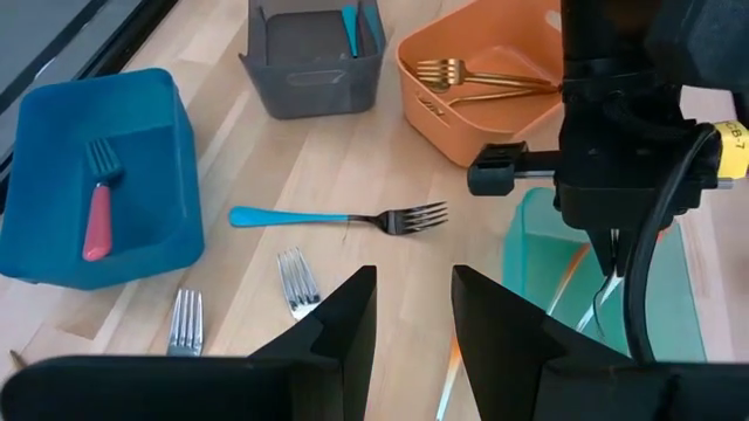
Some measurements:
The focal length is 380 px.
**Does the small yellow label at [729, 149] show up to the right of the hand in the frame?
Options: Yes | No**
Yes

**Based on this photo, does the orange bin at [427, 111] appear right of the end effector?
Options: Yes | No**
Yes

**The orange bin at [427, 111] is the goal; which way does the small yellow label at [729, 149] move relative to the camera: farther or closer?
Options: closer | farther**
farther

